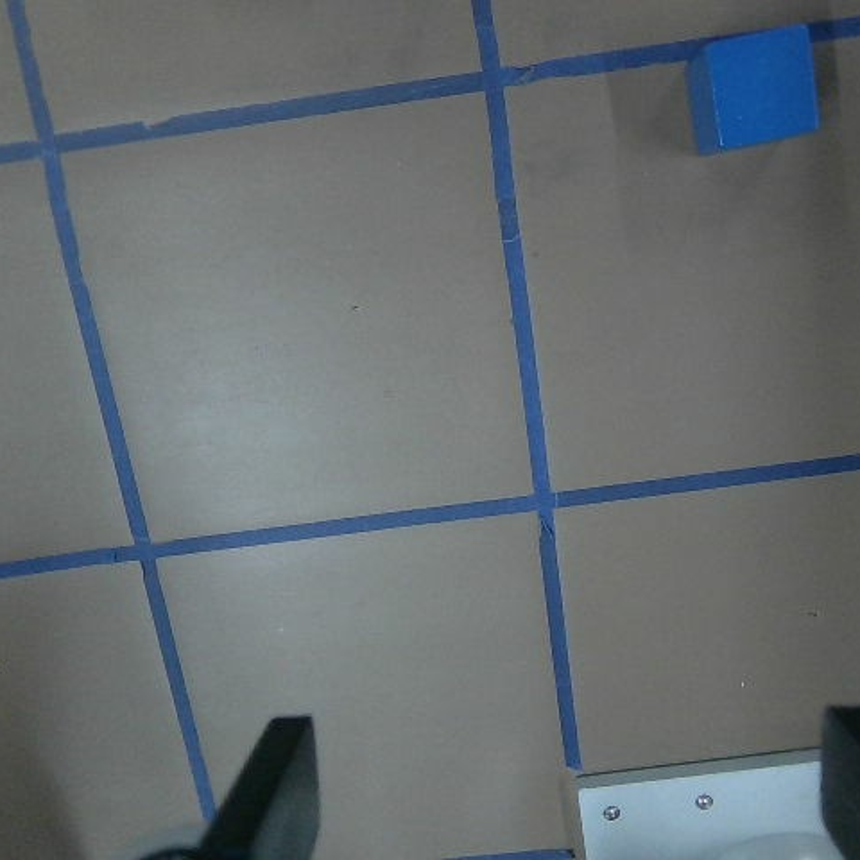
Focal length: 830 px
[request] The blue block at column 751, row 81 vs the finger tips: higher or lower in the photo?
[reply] higher
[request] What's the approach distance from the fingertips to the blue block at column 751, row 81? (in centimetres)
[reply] 26.3
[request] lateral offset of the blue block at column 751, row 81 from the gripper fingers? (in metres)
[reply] right: 0.107
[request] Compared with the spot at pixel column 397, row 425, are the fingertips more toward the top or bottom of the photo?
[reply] bottom
